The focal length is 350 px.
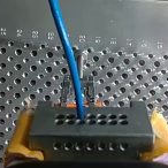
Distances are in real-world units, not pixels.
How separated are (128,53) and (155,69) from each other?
43mm

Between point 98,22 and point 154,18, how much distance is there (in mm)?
70

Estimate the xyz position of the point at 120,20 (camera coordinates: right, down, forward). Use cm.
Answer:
(4.5, -8.0, 43.0)

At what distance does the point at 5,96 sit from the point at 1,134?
59 millimetres

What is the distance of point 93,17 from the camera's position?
1.408ft

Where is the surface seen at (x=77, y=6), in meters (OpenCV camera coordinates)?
(-0.008, -0.096, 0.424)

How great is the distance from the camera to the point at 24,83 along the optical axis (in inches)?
18.00

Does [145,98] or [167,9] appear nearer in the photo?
[167,9]

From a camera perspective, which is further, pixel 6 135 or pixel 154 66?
pixel 6 135

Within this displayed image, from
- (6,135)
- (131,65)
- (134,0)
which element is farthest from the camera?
(6,135)

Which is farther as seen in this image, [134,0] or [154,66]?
[154,66]

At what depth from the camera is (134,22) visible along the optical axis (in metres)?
0.431

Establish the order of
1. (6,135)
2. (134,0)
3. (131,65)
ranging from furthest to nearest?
(6,135), (131,65), (134,0)

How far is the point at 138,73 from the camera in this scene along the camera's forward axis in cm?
45.3

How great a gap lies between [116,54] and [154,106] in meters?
0.090

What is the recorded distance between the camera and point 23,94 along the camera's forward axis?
0.462 meters

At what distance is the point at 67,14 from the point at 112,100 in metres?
0.130

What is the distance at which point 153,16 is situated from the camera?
429 millimetres

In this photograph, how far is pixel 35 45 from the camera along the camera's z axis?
0.441 meters

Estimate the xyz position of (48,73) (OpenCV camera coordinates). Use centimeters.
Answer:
(-4.6, -1.4, 45.3)

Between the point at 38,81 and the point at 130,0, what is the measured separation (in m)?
0.157

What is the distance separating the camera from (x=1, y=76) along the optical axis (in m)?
0.454

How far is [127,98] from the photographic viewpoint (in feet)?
1.529
